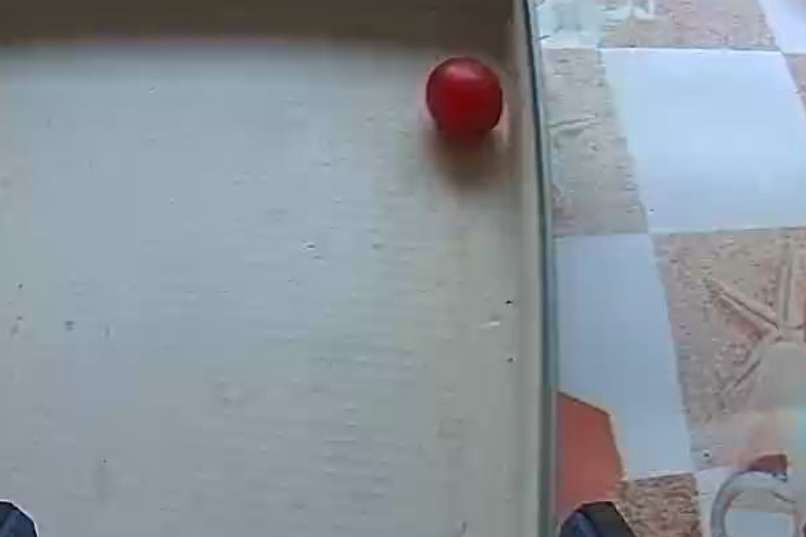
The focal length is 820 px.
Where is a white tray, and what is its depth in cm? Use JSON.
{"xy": [114, 234], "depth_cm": 21.1}
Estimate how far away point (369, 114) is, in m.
0.22
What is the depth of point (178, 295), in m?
0.20
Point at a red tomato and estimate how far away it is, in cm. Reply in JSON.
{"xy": [460, 84], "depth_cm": 20.3}
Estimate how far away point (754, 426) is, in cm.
18.0
